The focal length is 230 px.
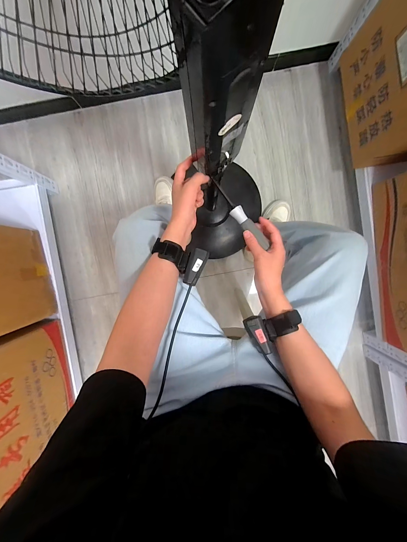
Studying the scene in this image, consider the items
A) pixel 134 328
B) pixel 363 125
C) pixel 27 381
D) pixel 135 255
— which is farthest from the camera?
pixel 363 125

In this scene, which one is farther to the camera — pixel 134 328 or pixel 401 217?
pixel 401 217

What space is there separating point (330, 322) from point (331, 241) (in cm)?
16.8

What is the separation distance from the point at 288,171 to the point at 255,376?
2.871 ft

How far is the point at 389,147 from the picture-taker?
692 millimetres

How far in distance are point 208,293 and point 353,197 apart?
73.6cm

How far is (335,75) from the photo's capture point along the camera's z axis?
3.059ft

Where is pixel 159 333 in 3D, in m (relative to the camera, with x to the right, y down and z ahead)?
(-0.069, 0.099, 0.361)

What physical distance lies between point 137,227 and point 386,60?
85.1 cm

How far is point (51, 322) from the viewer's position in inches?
31.46

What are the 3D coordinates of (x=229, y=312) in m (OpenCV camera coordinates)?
(0.112, 0.178, 0.972)

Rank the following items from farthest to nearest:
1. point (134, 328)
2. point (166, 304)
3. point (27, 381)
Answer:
1. point (27, 381)
2. point (166, 304)
3. point (134, 328)

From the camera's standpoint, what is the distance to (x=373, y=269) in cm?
86.2

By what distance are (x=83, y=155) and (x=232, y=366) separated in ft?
3.354

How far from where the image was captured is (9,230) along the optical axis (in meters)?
0.674

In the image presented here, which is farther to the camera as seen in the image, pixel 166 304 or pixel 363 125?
pixel 363 125

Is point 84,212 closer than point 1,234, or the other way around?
point 1,234

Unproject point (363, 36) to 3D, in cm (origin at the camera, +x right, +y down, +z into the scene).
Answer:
(50.1, -73.5, 71.1)

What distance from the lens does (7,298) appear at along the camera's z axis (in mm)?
650

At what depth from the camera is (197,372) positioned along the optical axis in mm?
421

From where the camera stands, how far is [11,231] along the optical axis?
2.238 ft

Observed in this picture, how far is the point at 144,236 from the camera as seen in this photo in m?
0.422

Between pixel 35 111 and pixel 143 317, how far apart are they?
110.1 cm
